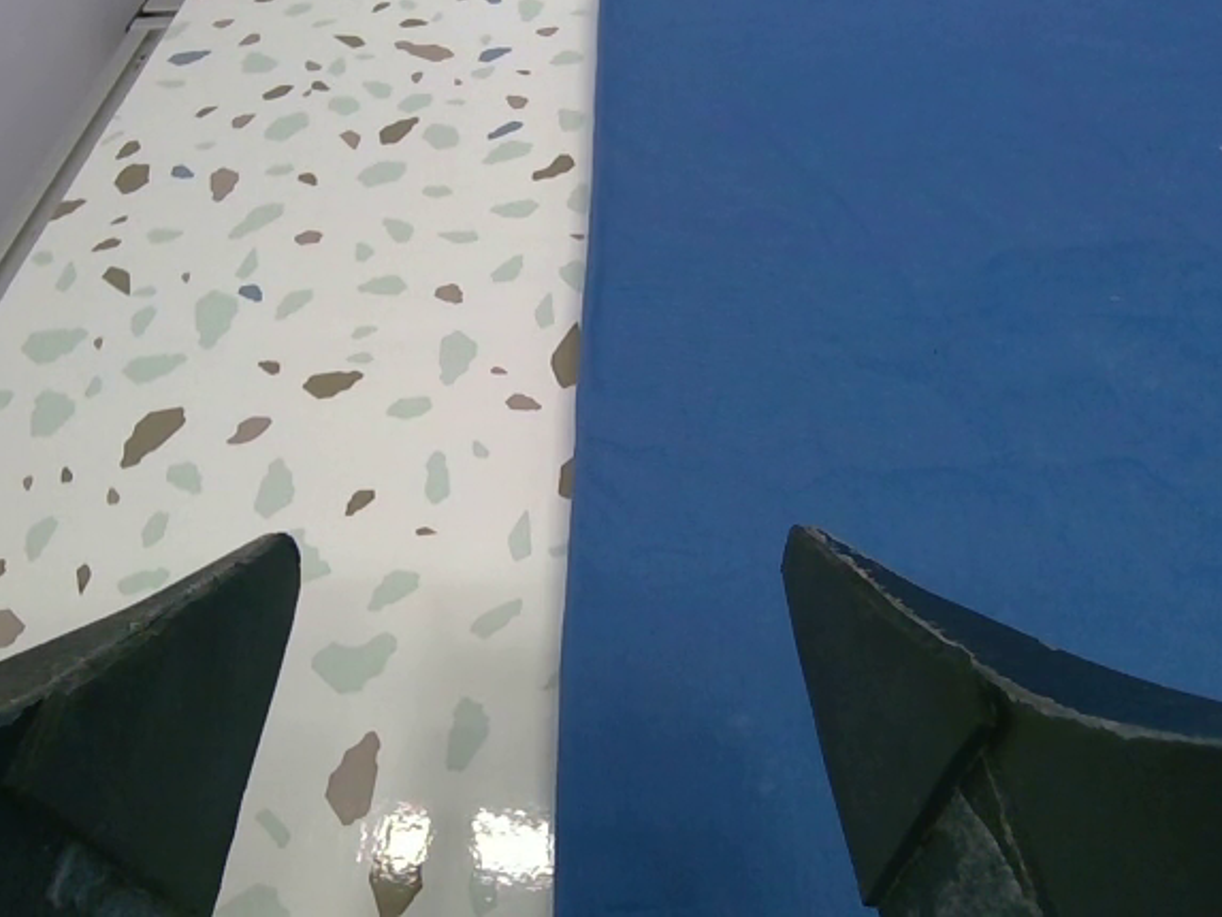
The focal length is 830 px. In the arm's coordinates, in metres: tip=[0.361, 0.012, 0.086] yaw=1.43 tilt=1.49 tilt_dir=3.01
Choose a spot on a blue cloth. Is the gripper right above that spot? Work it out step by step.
Blue cloth: pixel (924, 278)
Going straight down, the gripper lands at: (578, 687)
Offset right in the image ≈ 0.115 m
Offset up in the image ≈ 0.134 m
Image right, in the arm's axes = (cos(yaw), sin(yaw)) = (cos(1.43), sin(1.43)) = (0.140, 0.990)
Image up, in the arm's axes = (-sin(yaw), cos(yaw)) = (-0.990, 0.140)
Move = offset right · image right + offset up · image up = 0.115 · (0.140, 0.990) + 0.134 · (-0.990, 0.140) = (-0.117, 0.133) m
Target = tip + move = (0.361, 0.012) + (-0.117, 0.133) = (0.244, 0.145) m
Distance to move = √((-0.117)² + 0.133²) = 0.177 m
Lined up (within 0.02 m)? 0.177 ≥ 0.02, so no
